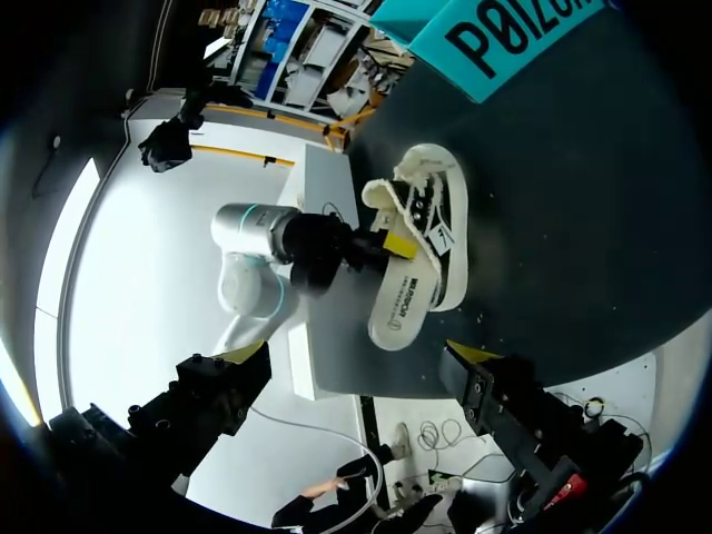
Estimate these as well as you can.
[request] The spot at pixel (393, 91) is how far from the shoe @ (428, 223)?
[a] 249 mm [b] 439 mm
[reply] b
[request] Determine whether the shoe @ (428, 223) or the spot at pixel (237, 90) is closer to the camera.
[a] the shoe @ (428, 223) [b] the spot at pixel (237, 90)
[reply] a
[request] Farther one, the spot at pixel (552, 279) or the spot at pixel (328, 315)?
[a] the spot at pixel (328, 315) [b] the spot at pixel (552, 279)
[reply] a
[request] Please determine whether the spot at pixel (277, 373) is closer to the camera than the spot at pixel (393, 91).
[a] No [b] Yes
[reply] a
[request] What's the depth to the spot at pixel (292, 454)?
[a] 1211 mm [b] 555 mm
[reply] a
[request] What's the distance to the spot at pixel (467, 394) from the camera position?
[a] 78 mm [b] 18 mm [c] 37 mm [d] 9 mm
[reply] a
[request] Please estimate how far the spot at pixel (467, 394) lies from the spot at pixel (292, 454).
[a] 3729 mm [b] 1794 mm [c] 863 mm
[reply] b
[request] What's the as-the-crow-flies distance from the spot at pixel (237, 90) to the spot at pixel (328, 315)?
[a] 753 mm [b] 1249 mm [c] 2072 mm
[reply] c
